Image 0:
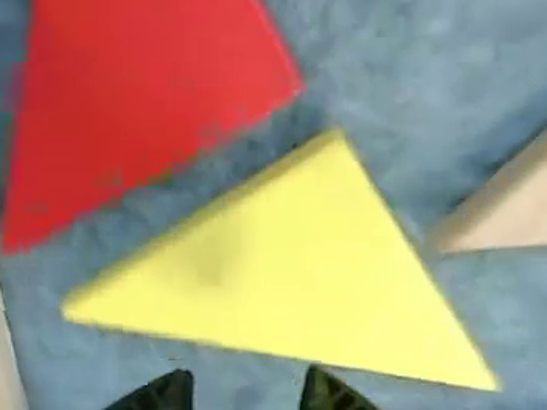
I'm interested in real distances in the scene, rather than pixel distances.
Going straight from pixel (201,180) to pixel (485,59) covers 59 millimeters.
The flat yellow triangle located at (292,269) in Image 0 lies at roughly 142 millimeters from the camera.
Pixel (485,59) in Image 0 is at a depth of 136 millimeters.
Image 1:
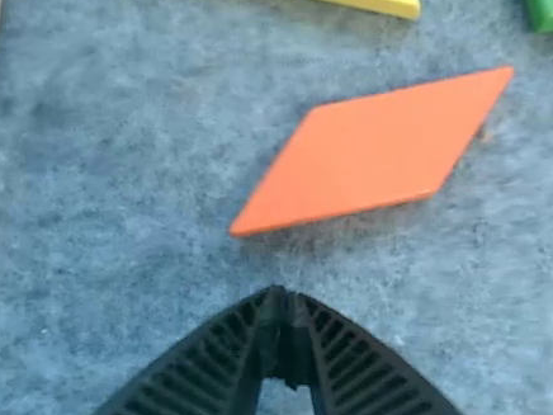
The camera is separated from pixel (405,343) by 130 millimeters.
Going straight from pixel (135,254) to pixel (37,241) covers 24 millimeters.
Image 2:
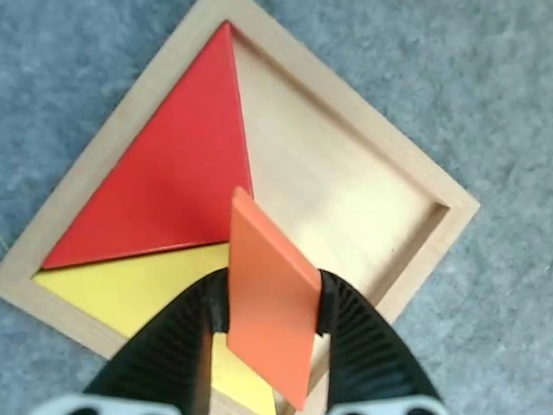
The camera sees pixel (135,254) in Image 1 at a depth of 142 millimeters.
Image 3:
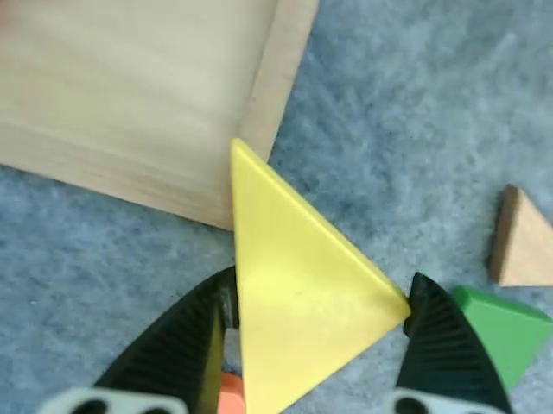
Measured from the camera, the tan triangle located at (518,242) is 124 millimeters away.
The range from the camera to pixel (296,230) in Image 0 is 139 millimeters.
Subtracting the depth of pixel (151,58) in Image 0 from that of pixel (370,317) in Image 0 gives 20 millimeters.
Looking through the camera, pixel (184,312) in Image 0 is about 145 millimeters away.
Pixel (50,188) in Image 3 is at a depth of 123 millimeters.
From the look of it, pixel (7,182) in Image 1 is 149 millimeters from the camera.
